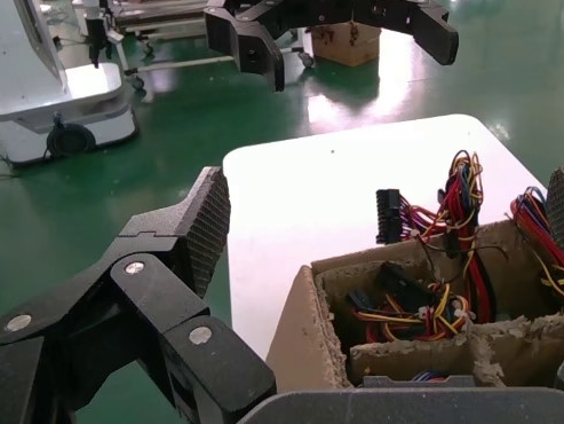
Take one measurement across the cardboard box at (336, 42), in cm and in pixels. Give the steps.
Real size ≈ 45.5 cm
Endpoints: (312, 41), (379, 45)
Apparent size = √((379 - 312)² + (45 - 41)²) = 67 px
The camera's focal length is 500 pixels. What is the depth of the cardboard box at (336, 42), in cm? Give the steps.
Depth = focal length × real size / apparent size = 500 × 45.5 / 67 = 339.6 cm
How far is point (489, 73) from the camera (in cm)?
304.0
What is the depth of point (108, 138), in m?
2.47
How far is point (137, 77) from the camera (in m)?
3.17
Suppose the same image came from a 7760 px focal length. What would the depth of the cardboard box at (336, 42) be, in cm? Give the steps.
Depth = focal length × real size / apparent size = 7760 × 45.5 / 67 = 5269.9 cm
